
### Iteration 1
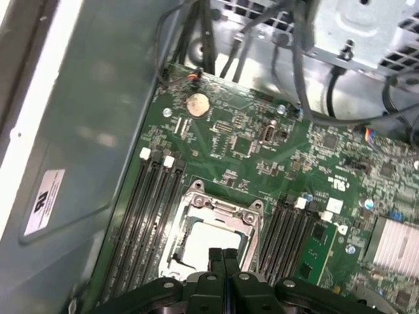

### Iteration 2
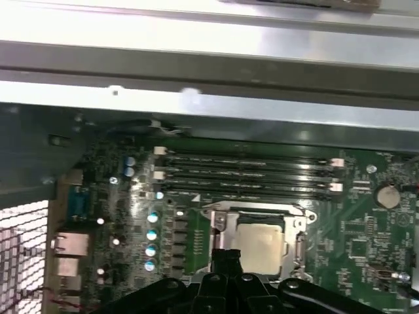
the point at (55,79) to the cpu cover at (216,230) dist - 18 centimeters
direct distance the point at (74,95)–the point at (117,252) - 18 centimeters
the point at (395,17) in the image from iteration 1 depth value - 15 centimeters
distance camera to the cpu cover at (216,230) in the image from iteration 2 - 22 centimeters
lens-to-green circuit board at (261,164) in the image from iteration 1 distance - 23 centimeters
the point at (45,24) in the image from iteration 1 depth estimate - 8 centimeters
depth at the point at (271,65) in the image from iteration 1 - 24 centimeters
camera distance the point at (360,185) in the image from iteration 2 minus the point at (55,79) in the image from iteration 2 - 15 centimeters
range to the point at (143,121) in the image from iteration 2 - 18 centimeters
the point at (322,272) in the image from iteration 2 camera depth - 23 centimeters
